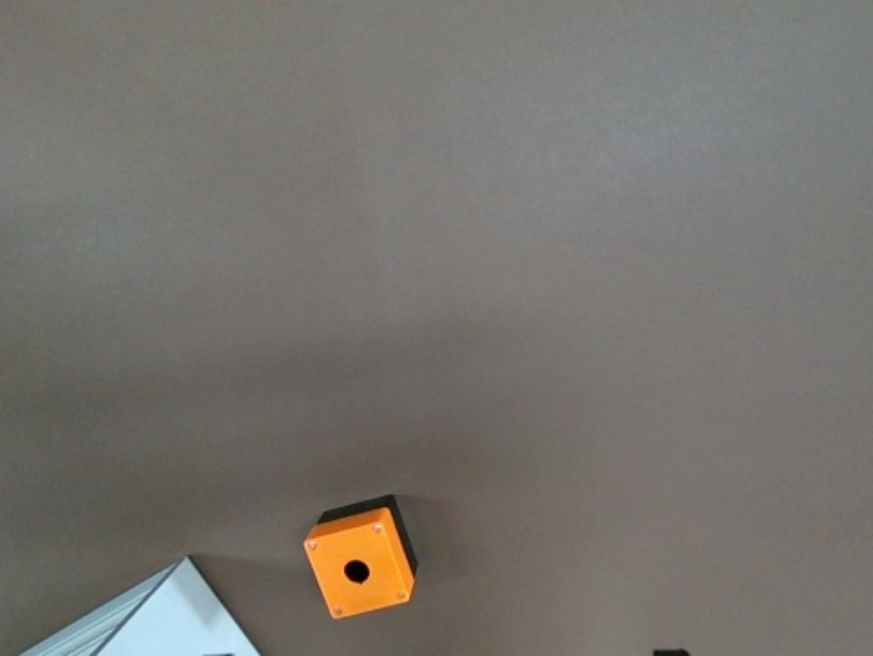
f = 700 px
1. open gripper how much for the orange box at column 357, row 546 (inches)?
3.4 in.
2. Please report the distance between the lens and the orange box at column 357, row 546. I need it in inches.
23.3 in.
